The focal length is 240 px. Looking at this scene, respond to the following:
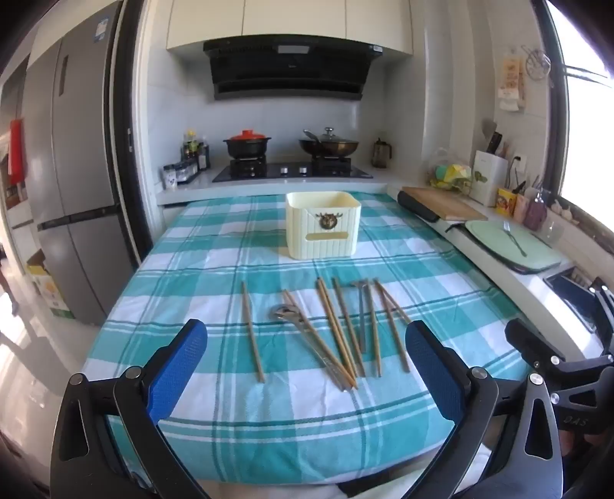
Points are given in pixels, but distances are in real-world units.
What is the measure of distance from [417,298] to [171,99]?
1.35 meters

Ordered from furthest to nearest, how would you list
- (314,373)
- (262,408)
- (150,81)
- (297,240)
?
(150,81) > (297,240) > (314,373) > (262,408)

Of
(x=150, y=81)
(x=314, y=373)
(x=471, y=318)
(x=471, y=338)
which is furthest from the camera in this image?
(x=150, y=81)

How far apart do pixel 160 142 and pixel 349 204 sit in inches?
36.19

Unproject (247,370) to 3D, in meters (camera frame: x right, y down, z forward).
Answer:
(-0.080, 0.161, 0.294)

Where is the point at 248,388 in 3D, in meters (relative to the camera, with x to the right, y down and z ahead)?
(-0.074, 0.175, 0.268)

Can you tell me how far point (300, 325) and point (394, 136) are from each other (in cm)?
132.5

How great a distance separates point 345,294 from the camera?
444 mm

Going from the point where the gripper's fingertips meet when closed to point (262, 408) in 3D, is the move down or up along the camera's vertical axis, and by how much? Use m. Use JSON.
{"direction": "down", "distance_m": 0.154}

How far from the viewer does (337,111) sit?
1313mm

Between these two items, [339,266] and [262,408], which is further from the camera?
[339,266]

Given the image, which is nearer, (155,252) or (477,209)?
(155,252)

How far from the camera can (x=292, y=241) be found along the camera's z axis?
0.53 meters

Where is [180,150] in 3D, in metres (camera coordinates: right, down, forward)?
(-0.710, -0.591, 1.123)

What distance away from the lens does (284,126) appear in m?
1.33

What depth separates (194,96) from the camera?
1.12 m

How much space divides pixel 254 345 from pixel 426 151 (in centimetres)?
117.9

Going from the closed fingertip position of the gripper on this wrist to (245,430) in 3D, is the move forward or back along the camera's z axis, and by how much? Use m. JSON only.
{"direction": "forward", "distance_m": 0.084}

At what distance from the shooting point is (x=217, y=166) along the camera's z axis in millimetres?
1368

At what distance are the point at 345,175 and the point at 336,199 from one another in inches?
22.31

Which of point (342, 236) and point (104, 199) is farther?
point (104, 199)

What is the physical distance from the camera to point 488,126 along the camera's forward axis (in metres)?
0.80

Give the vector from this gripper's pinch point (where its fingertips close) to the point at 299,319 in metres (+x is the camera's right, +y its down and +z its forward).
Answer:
(-0.009, 0.074, 0.256)

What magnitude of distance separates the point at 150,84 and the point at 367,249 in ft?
3.52

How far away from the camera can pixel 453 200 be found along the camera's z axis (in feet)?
2.54

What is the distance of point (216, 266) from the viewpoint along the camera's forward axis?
51.5 centimetres

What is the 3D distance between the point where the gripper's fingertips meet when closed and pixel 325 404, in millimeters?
195
